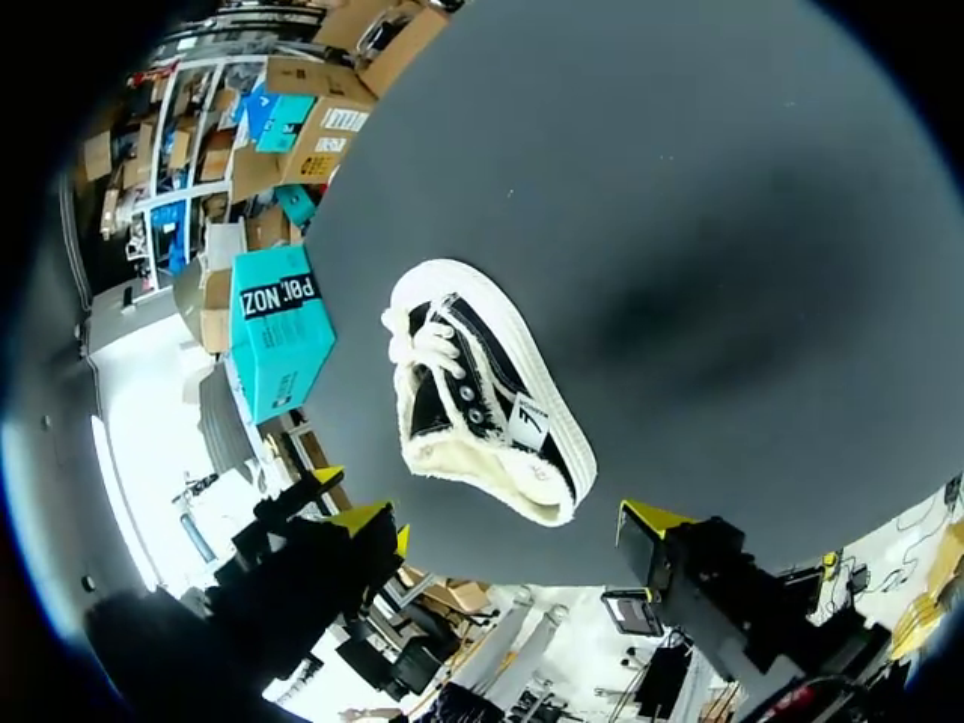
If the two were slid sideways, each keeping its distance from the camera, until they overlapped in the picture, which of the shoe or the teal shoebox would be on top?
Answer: the shoe
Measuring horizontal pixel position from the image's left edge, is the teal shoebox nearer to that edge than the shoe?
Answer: yes
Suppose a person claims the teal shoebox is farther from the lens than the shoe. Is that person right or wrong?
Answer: right
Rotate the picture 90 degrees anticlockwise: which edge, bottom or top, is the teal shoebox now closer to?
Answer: bottom
